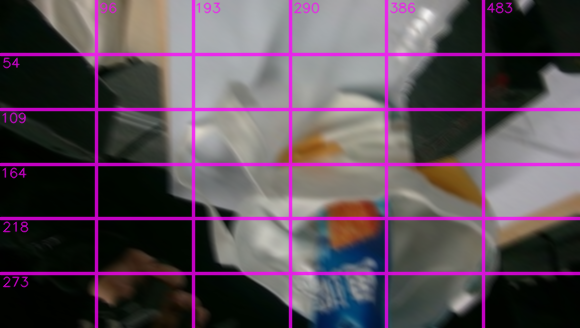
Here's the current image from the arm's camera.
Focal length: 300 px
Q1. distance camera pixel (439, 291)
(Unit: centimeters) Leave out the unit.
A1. 28.5

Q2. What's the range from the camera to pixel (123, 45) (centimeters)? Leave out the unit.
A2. 36.0

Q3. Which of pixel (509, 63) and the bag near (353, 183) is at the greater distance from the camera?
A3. bag near (353, 183)

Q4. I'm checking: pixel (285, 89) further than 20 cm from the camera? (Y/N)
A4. Y

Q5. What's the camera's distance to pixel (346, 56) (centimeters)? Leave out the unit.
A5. 26.2

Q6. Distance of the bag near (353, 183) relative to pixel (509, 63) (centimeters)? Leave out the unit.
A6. 20.3

